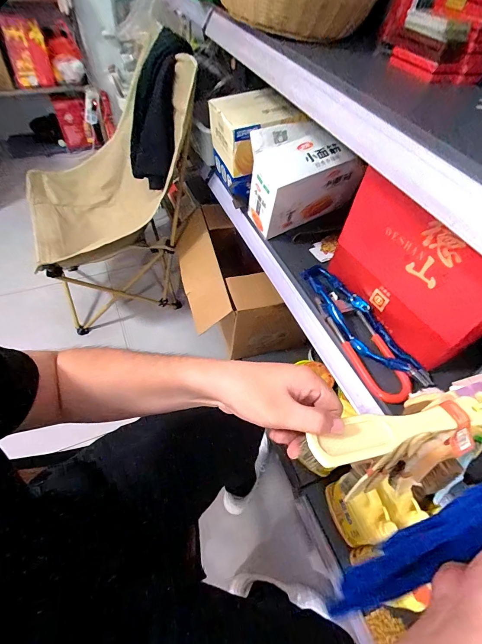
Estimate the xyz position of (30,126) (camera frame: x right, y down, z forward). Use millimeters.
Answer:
(-1381, -1279, 2078)

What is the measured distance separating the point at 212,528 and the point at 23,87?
7.651 feet

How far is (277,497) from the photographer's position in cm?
98.4

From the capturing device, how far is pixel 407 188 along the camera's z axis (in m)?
0.358

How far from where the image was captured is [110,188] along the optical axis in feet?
4.137

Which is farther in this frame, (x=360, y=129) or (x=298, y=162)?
(x=298, y=162)

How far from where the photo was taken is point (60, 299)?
4.631 feet

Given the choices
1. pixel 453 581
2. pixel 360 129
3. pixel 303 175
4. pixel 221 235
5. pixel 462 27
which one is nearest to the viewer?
pixel 453 581

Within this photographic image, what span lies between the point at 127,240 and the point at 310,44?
2.775 feet

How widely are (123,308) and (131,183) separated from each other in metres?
0.502

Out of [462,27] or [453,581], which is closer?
[453,581]

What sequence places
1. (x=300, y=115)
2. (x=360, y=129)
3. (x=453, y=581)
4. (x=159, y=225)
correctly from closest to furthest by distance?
(x=453, y=581)
(x=360, y=129)
(x=300, y=115)
(x=159, y=225)

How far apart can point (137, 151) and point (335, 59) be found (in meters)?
0.755

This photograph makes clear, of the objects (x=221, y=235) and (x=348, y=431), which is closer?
(x=348, y=431)

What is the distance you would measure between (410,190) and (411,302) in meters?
0.289

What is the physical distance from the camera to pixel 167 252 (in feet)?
3.888

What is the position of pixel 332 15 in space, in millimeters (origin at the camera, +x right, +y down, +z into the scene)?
(161, -541, 562)

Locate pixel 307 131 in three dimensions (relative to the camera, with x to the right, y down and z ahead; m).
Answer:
(0.151, -0.432, 0.723)

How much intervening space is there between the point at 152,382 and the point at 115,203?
1198 mm

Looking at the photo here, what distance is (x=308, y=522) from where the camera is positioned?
2.906ft

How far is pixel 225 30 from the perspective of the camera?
0.612m

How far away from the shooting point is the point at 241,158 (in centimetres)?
77.4

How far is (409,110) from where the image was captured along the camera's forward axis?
57.7 centimetres
